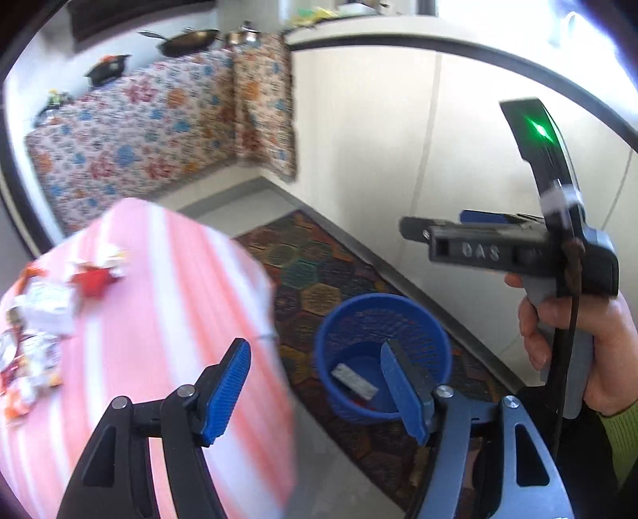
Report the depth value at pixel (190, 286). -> 0.224 m
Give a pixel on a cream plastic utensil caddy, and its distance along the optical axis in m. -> I'd need a view that shows the cream plastic utensil caddy, and this one doesn't.
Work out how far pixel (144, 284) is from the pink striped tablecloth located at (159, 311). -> 0.050 m
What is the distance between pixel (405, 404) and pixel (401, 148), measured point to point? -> 0.581 m
